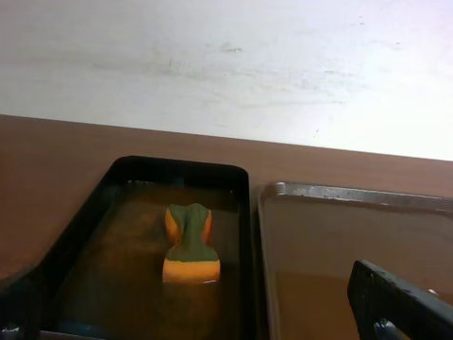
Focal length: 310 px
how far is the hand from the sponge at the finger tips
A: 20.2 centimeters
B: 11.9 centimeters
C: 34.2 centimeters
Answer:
A
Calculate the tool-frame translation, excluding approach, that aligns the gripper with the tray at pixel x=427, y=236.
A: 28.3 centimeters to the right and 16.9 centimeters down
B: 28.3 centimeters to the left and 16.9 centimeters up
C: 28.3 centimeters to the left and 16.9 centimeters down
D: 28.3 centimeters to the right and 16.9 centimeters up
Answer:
A
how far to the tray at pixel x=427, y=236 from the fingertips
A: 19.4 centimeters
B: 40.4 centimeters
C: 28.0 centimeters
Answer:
B
